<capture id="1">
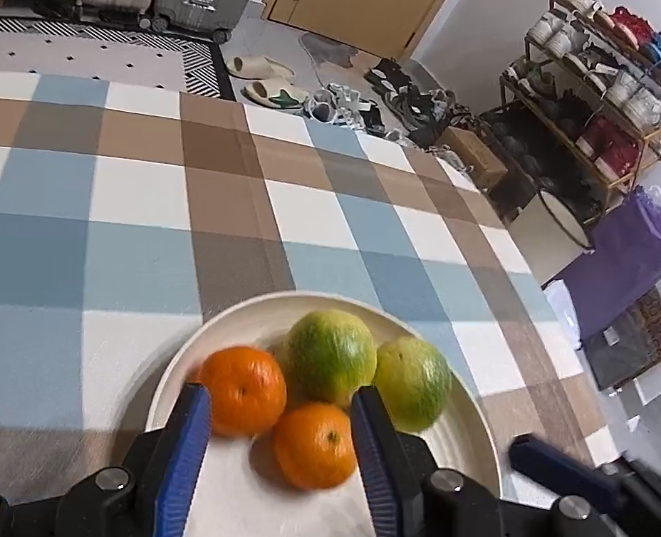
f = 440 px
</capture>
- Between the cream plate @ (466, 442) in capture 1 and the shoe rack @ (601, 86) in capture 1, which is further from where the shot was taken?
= shoe rack
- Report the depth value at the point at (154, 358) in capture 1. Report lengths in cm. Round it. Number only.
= 21
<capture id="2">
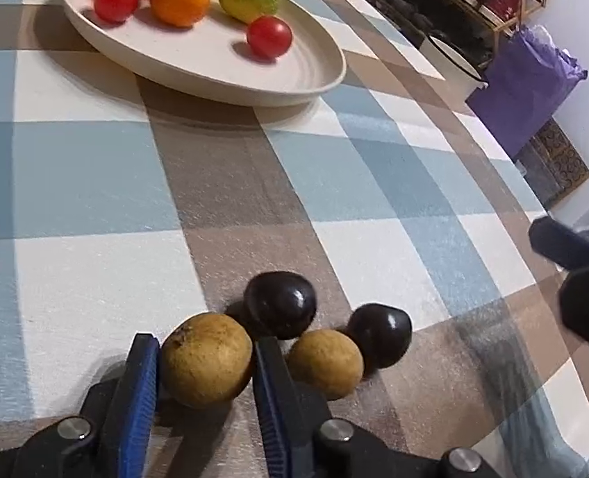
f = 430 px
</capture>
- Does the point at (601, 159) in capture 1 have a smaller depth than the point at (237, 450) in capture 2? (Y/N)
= N
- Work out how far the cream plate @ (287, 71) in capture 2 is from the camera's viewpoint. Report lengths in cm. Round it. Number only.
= 29
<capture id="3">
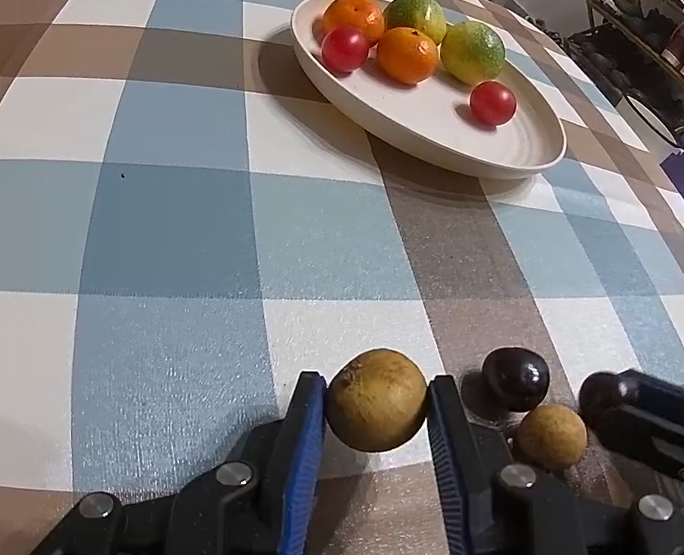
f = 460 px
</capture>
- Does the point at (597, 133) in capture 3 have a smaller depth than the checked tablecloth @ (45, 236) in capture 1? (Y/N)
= N
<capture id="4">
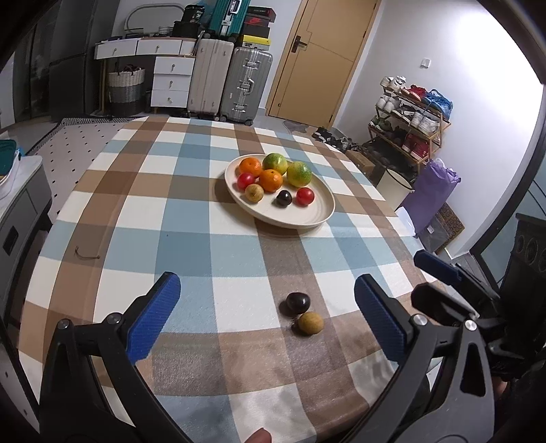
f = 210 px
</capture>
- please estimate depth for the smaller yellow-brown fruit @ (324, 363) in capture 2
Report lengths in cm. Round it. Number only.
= 14
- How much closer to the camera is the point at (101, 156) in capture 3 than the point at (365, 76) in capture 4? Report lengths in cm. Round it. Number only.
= 184
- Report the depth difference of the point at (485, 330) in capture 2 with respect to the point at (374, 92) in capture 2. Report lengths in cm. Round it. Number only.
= -11
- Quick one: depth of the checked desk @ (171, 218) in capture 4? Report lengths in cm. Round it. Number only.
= 27
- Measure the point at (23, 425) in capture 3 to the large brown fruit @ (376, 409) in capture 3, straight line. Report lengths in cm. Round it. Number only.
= 11
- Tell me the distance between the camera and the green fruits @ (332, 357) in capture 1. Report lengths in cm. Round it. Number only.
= 20
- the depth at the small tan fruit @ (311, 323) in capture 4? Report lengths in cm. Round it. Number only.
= 19
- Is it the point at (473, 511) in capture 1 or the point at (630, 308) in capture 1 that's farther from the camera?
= point at (630, 308) in capture 1
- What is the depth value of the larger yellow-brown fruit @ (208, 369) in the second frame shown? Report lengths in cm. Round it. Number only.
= 11
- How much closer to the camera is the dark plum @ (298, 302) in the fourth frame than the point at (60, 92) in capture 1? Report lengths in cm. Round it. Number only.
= 9
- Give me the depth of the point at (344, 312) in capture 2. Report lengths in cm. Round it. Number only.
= 19
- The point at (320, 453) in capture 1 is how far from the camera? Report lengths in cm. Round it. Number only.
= 18
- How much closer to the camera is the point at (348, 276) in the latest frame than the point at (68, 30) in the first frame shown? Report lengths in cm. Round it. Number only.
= 89
